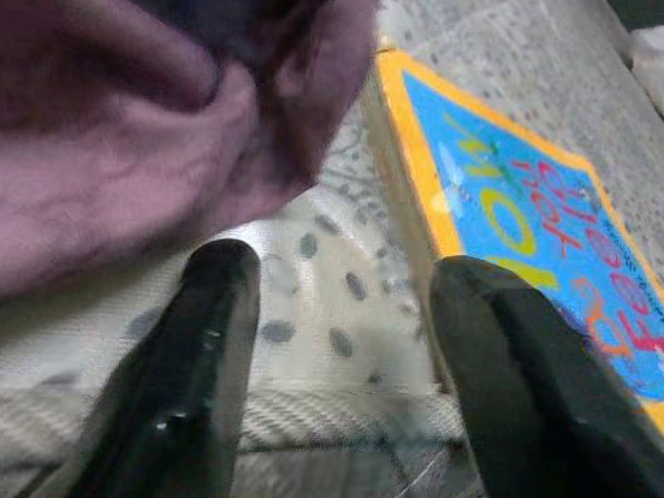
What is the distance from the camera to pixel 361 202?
16.0cm

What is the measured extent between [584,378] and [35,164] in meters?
0.083

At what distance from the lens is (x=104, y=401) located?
64 mm

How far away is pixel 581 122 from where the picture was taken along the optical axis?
41.6 cm

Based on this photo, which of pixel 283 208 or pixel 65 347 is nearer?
pixel 65 347

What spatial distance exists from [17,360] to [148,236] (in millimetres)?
28

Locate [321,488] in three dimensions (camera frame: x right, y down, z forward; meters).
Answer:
(-0.002, 0.048, 0.098)

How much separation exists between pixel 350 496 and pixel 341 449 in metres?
0.011

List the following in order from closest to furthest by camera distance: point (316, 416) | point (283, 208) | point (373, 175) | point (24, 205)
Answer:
1. point (24, 205)
2. point (316, 416)
3. point (283, 208)
4. point (373, 175)

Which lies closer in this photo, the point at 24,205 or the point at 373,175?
the point at 24,205

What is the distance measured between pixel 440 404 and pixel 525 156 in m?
0.171

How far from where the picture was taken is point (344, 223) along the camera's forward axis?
0.149 m

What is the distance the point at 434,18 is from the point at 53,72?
27.4cm

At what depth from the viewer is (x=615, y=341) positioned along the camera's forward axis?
0.655 feet

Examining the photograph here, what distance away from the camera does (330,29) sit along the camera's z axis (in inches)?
3.43

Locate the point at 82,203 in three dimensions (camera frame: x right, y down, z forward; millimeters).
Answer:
(-39, -7, 74)

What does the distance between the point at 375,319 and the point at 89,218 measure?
0.084 metres

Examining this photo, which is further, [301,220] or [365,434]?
[301,220]

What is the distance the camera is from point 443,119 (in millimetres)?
211

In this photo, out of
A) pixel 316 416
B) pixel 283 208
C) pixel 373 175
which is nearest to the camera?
pixel 316 416

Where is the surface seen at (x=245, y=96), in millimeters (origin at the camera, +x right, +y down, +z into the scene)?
(-17, -30, 95)

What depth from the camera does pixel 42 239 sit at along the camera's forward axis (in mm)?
67

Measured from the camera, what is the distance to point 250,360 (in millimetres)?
95
